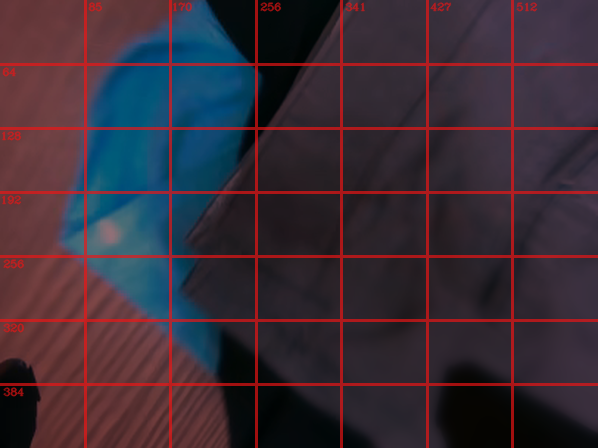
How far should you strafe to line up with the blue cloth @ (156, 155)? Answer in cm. 3.4 cm to the left
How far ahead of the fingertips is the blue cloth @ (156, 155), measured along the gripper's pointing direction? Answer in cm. Approx. 11.6 cm
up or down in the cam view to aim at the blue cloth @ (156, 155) Up
